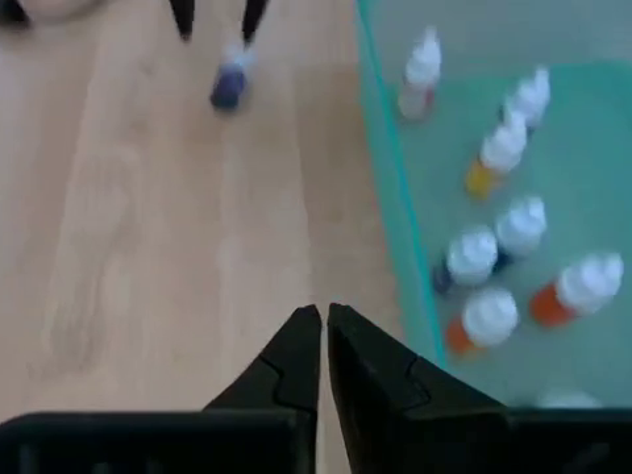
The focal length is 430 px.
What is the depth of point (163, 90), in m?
0.279
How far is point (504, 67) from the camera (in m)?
0.260
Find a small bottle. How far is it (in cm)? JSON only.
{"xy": [573, 296], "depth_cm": 17.0}
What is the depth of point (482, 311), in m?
0.164
